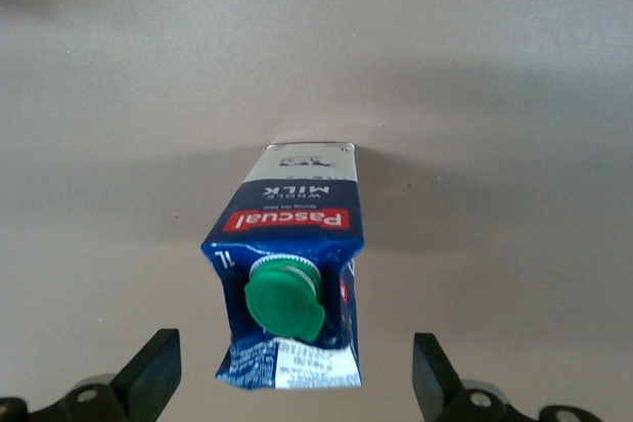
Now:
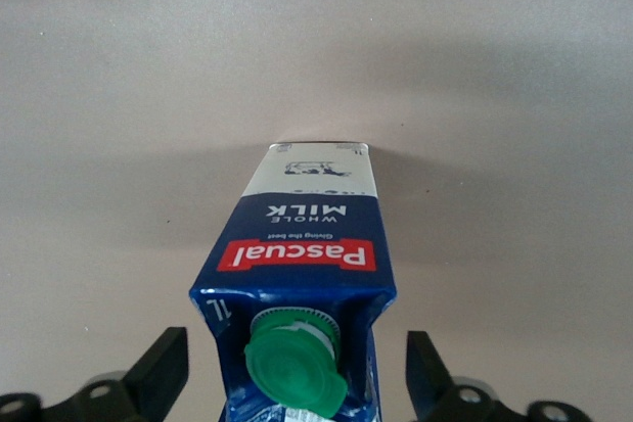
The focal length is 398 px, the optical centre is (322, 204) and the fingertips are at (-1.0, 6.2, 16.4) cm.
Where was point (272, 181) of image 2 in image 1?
[268, 171]
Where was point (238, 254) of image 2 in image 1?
[240, 220]
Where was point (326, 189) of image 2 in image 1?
[314, 175]
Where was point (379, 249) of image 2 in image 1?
[353, 215]
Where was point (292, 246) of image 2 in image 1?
[283, 213]
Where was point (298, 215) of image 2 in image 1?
[289, 193]
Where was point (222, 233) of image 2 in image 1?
[227, 207]
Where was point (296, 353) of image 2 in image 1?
[285, 288]
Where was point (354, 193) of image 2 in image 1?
[337, 178]
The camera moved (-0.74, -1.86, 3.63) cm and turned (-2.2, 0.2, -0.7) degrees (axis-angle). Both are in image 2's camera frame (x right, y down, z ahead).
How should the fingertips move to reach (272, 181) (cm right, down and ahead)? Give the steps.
In image 1: (268, 171)
Lens distortion: small
Corrected for the turn = (268, 171) rotated by (2.2, -0.2, 0.7) degrees = (267, 155)
Disparity in y = 155 − 181 = -26 px
Pixels from centre = 155 − 204 = -49 px
Depth = (focal length × move down − pixels from centre × move ahead) / disparity = (398 × (-1.86) − (-49) × 3.63) / (-26) = (-740.28 − (-177.87)) / (-26) = -562.41 / (-26) = 21.6 cm
Right of the camera = (x − centre x) × depth / focal length = (272 − 322) × 21.6 / 398 = -2.7 cm
Down from the camera = (y − centre y) × depth / focal length = (181 − 204) × 21.6 / 398 = -1.2 cm
From the fingertips = (right, down, depth) − fingertips = (-2.7, -1.2, 21.6) − (-1.0, 6.2, 16.4) = (-1.7, -7.4, 5.2) cm
Between the fingers? no
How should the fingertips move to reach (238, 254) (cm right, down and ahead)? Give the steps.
In image 1: (240, 220)
Lens distortion: small
Corrected for the turn = (240, 220) rotated by (2.2, -0.2, 0.7) degrees = (239, 204)
Disparity in y = 204 − 254 = -50 px
Pixels from centre = 204 − 204 = 0 px
Depth = (focal length × move down − pixels from centre × move ahead) / disparity = (398 × (-1.86) − 0 × 3.63) / (-50) = (-740.28 − 0) / (-50) = -740.28 / (-50) = 14.8 cm
Right of the camera = (x − centre x) × depth / focal length = (238 − 322) × 14.8 / 398 = -3.1 cm
Down from the camera = (y − centre y) × depth / focal length = (254 − 204) × 14.8 / 398 = 1.9 cm
From the fingertips = (right, down, depth) − fingertips = (-3.1, 1.9, 14.8) − (-1.0, 6.2, 16.4) = (-2.1, -4.3, -1.6) cm
Between the fingers? no
